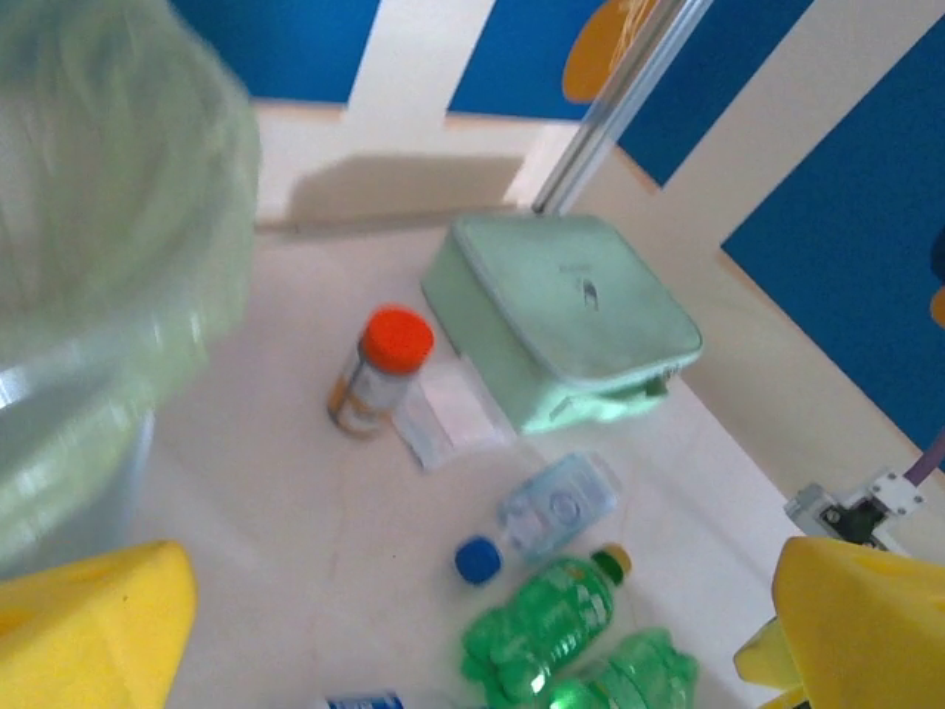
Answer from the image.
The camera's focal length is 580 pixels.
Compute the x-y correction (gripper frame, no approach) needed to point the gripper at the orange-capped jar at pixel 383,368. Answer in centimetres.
left 6.8, down 11.7
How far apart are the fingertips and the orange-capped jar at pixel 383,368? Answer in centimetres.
33.0
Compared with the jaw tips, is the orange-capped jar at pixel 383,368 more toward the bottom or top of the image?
top
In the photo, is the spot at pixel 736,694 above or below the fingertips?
below
